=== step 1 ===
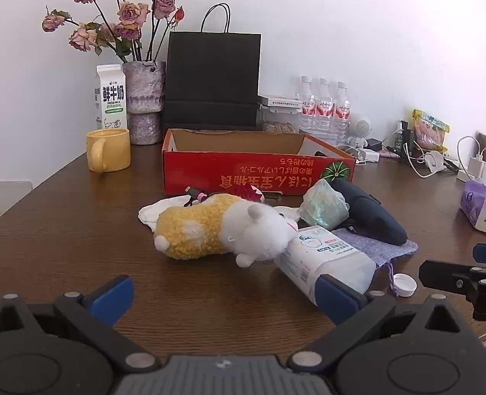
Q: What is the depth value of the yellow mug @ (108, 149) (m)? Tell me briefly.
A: Somewhere near 0.516m.
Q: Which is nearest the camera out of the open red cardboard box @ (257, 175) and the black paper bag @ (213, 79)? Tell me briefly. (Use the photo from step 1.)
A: That would be the open red cardboard box.
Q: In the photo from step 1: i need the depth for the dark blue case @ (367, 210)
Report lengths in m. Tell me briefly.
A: Roughly 0.343m from the viewpoint.
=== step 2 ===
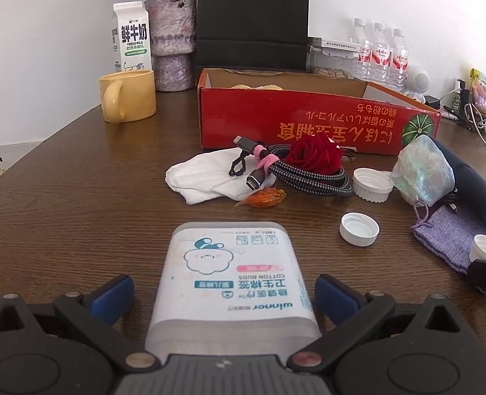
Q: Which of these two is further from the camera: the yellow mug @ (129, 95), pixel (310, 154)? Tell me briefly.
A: The yellow mug @ (129, 95) is further.
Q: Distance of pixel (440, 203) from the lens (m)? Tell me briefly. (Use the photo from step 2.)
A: Looks like 0.234m.
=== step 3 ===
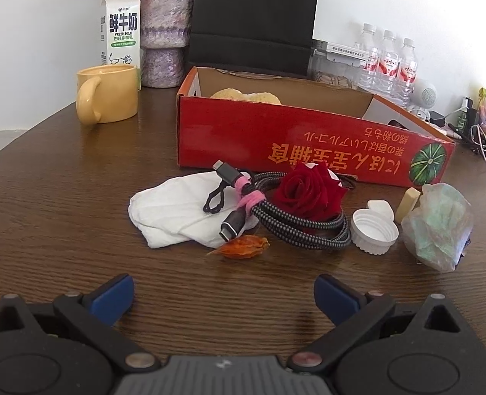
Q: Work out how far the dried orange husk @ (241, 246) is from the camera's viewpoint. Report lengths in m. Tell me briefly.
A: It's about 0.178m away.
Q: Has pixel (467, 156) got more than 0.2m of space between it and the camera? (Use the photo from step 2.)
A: yes
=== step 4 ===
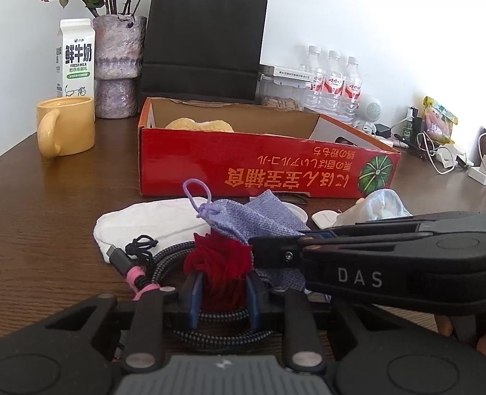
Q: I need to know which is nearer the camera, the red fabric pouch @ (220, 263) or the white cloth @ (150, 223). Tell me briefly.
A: Pretty sure it's the red fabric pouch.
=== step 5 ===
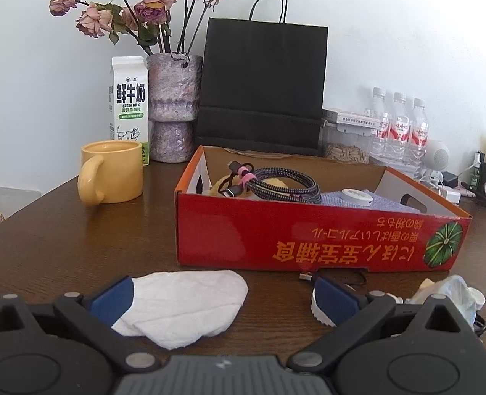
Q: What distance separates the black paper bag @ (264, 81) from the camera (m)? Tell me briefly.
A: 0.549m, roughly.
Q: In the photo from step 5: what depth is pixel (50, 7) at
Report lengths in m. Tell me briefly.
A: Estimated at 0.410m.
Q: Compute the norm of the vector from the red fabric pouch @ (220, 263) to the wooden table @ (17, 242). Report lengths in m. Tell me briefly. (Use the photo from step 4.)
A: Around 0.185m.
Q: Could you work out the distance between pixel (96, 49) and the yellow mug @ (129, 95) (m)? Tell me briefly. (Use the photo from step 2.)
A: It comes to 0.446m.
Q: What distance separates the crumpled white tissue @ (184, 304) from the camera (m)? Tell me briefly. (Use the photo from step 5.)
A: Close to 0.193m.
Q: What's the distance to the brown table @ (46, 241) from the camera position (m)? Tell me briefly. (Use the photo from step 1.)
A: I'd estimate 0.289m.
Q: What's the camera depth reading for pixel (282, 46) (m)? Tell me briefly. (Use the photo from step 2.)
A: Depth: 0.586m.
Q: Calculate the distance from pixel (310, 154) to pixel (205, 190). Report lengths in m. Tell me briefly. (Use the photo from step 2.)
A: Somewhere around 0.095m.
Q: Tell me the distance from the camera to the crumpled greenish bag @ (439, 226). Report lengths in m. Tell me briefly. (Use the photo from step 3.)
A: Roughly 0.175m.
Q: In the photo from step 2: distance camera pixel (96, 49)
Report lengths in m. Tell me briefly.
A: Its depth is about 0.666m.
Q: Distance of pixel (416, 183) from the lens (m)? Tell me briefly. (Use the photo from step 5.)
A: Depth: 0.375m.
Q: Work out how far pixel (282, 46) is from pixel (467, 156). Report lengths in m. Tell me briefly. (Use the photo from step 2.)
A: Somewhere around 0.457m.
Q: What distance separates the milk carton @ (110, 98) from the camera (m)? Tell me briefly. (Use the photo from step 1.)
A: It's 0.652m away.
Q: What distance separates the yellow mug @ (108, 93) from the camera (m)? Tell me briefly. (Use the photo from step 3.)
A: Depth: 0.350m.
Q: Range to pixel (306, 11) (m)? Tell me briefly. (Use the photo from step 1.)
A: 0.763m from the camera.
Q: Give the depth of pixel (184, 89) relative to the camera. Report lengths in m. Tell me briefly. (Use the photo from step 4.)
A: It's roughly 0.585m from the lens.
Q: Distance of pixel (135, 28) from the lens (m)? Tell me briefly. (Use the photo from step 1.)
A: Around 0.571m.
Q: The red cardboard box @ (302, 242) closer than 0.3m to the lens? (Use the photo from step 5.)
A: yes
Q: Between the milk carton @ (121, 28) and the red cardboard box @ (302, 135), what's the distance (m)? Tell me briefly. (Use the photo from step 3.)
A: roughly 0.451m
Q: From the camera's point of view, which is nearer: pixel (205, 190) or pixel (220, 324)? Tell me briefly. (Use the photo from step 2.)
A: Should be pixel (220, 324).
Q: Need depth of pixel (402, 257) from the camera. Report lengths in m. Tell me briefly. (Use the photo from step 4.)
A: 0.080m or so.
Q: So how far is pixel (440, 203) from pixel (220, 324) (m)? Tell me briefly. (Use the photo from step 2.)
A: About 0.254m apart.
